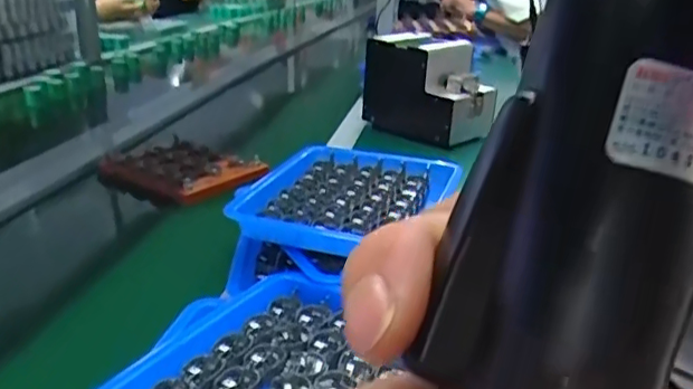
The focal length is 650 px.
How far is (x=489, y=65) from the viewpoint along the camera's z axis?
157.9 cm

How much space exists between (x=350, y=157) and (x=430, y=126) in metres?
0.391

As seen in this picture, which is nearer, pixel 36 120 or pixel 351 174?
pixel 351 174

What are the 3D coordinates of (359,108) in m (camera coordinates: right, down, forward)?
(0.022, -0.149, 1.135)

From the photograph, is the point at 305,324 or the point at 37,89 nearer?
the point at 305,324

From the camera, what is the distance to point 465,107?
40.37 inches

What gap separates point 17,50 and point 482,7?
1.303 meters

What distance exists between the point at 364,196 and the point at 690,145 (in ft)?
1.687

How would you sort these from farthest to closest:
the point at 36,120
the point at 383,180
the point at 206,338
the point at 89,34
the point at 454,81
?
the point at 89,34 → the point at 36,120 → the point at 454,81 → the point at 383,180 → the point at 206,338

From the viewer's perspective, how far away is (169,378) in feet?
1.310

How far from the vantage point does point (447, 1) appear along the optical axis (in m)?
2.130

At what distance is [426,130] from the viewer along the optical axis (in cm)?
104.9

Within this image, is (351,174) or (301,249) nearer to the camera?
(301,249)

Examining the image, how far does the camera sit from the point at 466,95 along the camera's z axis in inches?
40.02

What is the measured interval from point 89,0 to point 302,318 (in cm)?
134.1

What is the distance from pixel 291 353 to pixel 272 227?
13.1 centimetres

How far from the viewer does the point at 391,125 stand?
1.089m

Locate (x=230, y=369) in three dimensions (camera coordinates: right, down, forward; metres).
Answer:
(-0.074, 0.112, 0.418)

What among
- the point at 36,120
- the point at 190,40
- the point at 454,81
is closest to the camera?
the point at 454,81

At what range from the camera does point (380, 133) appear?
1055mm

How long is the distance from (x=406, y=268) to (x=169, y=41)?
1.885 m

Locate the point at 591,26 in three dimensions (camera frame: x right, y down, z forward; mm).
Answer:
(50, -34, 133)

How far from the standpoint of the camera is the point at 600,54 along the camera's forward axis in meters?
0.146
